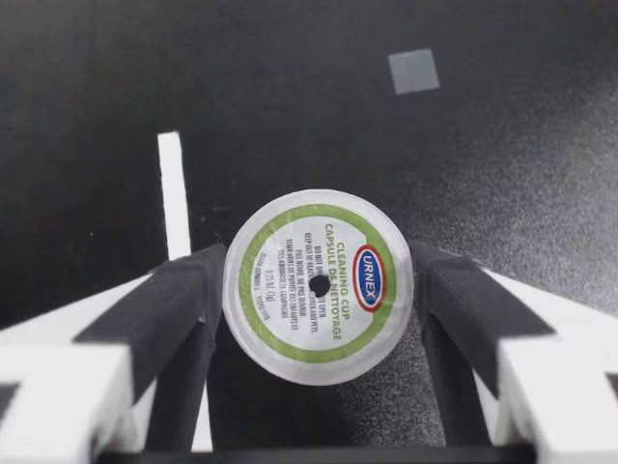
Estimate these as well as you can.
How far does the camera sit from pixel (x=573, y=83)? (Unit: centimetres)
About 24.7 cm
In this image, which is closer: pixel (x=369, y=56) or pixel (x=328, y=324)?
Pixel (x=328, y=324)
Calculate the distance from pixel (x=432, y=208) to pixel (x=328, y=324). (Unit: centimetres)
About 11.9 cm
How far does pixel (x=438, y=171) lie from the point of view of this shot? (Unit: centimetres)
About 24.0 cm
